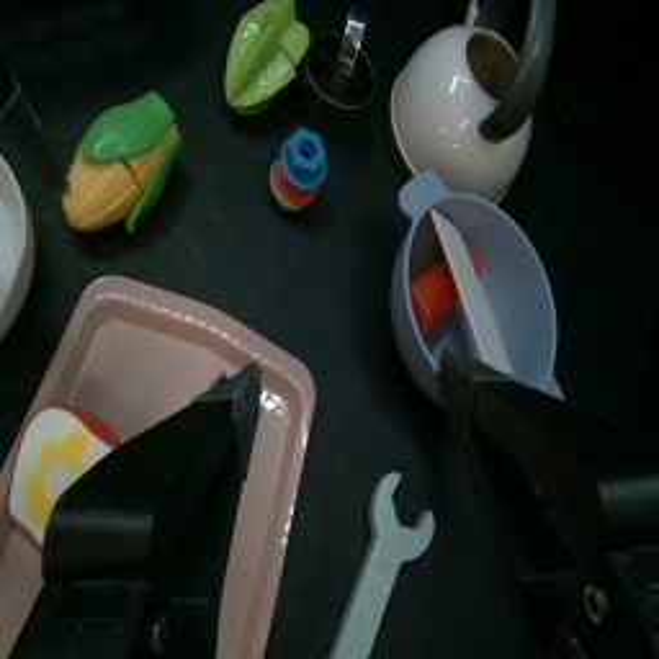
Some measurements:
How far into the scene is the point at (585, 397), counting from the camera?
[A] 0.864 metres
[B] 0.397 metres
B
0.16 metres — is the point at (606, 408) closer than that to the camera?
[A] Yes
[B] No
B
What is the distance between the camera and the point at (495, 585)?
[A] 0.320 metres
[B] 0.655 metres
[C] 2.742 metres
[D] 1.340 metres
A
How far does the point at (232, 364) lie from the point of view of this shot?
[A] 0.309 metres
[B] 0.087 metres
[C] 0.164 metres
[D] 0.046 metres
A
